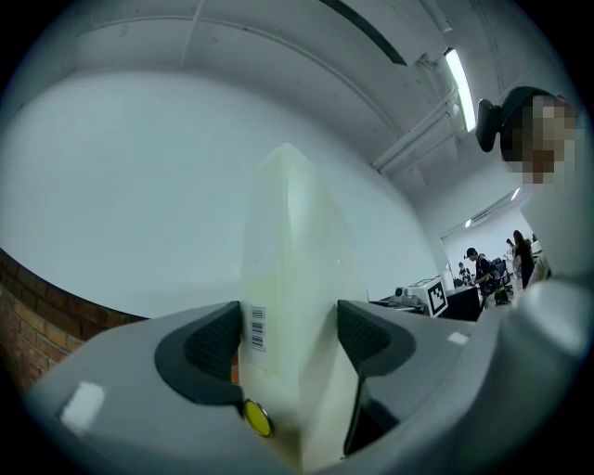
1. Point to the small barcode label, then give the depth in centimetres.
x=257, y=327, 7.0 cm
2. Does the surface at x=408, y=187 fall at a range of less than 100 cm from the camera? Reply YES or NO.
NO.
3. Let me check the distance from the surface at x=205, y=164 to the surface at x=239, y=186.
12.2 cm.
